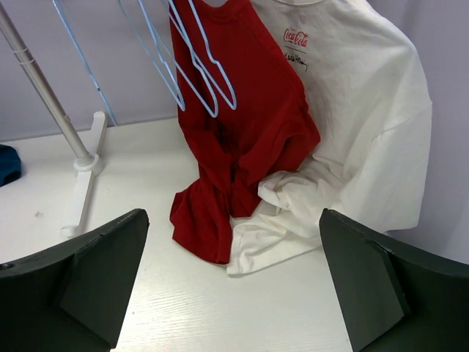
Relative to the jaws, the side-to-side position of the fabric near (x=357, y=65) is 14.2 cm right.
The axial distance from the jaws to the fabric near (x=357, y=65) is 23.0 cm.
